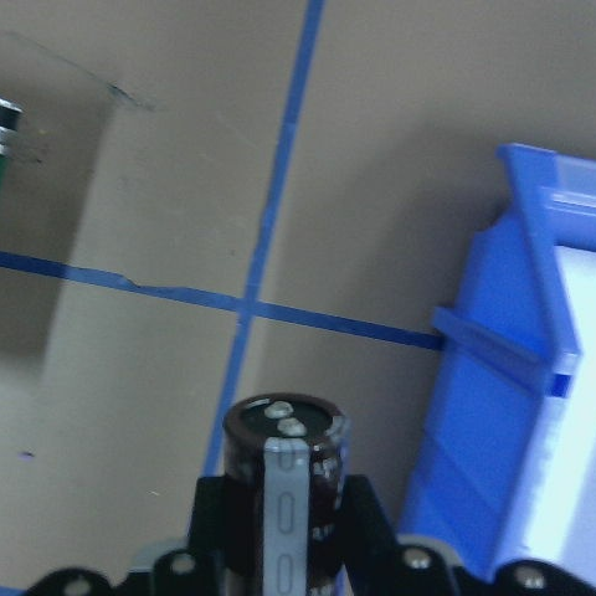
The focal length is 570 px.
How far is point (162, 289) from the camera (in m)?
0.371
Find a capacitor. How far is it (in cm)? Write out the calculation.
Pixel: (283, 437)
Endpoints: (224, 494), (340, 494)
Size in pixels = 340 - 224 = 116 px
Real size: about 2.8 cm
Depth = focal length * real size / size in pixels = 570 * 2.8 / 116 = 13.8 cm
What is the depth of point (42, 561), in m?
0.406
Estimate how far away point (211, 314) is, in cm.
37.7
